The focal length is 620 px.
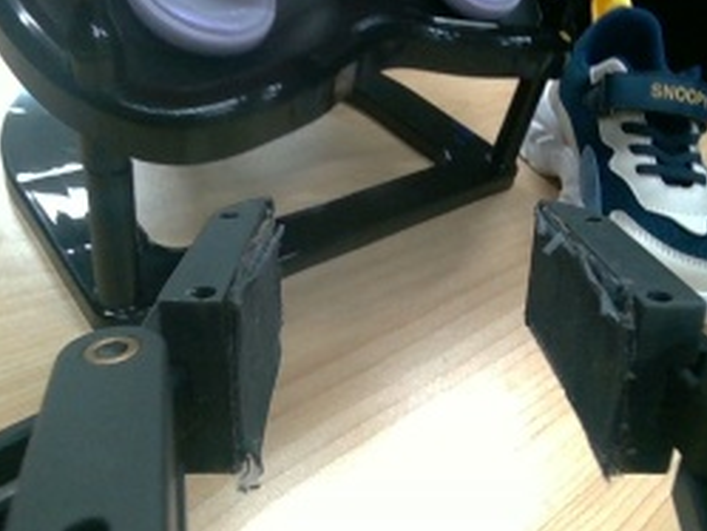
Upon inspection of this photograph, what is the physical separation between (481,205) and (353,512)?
0.212 meters

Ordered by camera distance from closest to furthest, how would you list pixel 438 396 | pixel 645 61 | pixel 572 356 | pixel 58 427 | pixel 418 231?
pixel 58 427 < pixel 572 356 < pixel 438 396 < pixel 418 231 < pixel 645 61

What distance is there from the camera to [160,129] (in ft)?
0.620

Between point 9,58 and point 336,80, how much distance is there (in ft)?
0.350

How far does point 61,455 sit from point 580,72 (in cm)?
36.6

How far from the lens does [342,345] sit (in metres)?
0.268

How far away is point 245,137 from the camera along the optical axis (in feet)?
0.666

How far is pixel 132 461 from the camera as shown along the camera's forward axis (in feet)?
0.193

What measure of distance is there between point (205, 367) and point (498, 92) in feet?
1.518

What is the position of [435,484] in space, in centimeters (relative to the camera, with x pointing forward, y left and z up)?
(22.7, -3.0, -8.0)

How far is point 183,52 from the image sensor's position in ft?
0.675

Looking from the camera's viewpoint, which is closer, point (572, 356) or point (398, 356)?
point (572, 356)

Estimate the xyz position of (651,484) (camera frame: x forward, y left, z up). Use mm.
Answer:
(243, -119, -87)

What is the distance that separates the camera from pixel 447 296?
0.304m

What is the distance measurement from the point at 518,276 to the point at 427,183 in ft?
0.248

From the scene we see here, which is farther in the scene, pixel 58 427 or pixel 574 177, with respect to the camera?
pixel 574 177

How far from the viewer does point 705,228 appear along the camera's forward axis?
0.301 meters

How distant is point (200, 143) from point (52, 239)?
0.365ft

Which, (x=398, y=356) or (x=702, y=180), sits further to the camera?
(x=702, y=180)

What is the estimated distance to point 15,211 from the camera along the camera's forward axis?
0.291m

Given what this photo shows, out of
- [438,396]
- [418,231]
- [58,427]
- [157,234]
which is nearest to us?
[58,427]

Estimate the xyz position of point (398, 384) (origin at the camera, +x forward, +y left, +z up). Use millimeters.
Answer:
(258, -19, -50)

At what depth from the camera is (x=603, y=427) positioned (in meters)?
0.083
